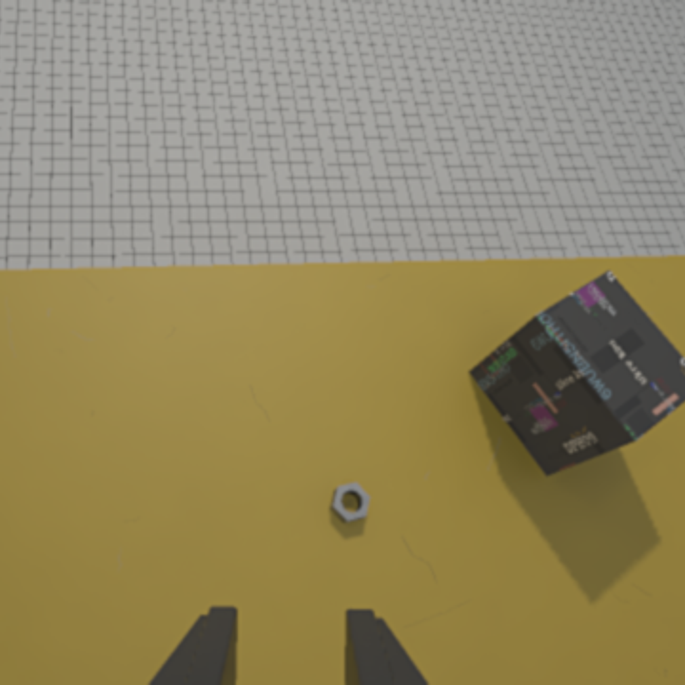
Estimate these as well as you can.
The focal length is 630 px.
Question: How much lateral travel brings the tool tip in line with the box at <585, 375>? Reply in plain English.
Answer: Relative to the jaws, the side-to-side position of the box is 6.0 in right.

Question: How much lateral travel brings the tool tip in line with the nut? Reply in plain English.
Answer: Relative to the jaws, the side-to-side position of the nut is 1.5 in right.

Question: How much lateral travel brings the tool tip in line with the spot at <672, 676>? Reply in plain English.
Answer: Relative to the jaws, the side-to-side position of the spot at <672, 676> is 8.5 in right.

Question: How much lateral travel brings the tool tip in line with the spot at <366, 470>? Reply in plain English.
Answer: Relative to the jaws, the side-to-side position of the spot at <366, 470> is 1.7 in right.

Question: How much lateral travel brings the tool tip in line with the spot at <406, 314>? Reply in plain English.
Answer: Relative to the jaws, the side-to-side position of the spot at <406, 314> is 3.0 in right.

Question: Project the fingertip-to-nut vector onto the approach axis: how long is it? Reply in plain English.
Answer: The forward distance from the fingertips along the tool axis to the nut is 8.8 in.

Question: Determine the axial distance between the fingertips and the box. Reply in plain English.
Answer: Projected onto the approach axis, the distance from the fingertips to the box comes to 7.6 in.

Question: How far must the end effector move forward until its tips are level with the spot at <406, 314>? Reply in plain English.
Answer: Measured along the approach axis, the fingertips are short of the spot at <406, 314> by 11.3 in.

